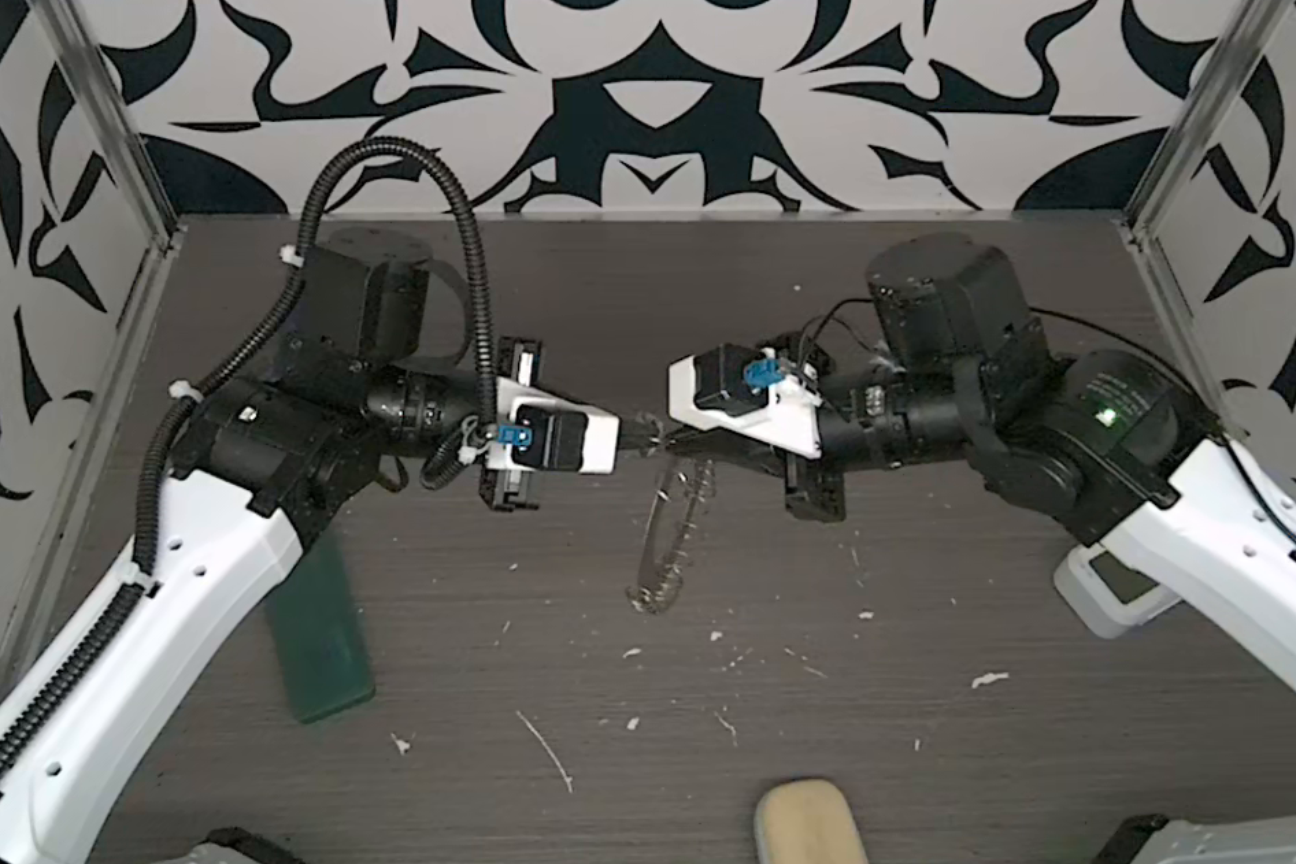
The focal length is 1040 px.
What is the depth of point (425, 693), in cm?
87.7
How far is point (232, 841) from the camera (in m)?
0.664
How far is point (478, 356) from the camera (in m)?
0.517
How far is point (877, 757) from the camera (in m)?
0.852
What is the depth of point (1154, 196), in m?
1.225
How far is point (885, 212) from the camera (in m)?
1.265
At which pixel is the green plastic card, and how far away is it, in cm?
(325, 648), 88.1 cm
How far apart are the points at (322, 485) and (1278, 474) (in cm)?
96.9
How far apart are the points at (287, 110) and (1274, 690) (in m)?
1.019
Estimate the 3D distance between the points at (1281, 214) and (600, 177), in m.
0.712
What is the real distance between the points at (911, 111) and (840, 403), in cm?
70.3
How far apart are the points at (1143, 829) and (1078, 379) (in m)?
0.379
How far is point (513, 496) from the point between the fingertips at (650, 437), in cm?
10.1
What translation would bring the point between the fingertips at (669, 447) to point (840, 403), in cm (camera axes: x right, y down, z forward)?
8.9, -3.4, -8.2
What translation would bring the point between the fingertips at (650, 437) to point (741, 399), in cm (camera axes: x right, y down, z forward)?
4.1, -3.3, -12.4
